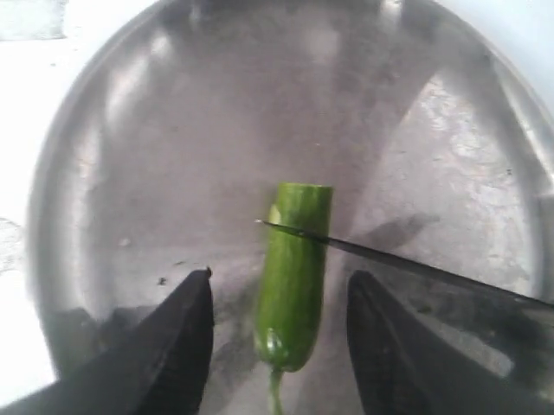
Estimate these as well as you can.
viewer distance to the spot at (157,257) (cm): 17.4
direct distance the spot at (433,359)–the spot at (157,257) (cm): 12.4
camera-to-spot at (516,321) distance (cm): 21.3
depth at the spot at (195,172) (cm): 18.5
distance camera to the spot at (400,79) (cm): 22.3
the spot at (497,267) depth estimate (cm): 21.6
distance camera to the spot at (305,162) (cm): 20.0
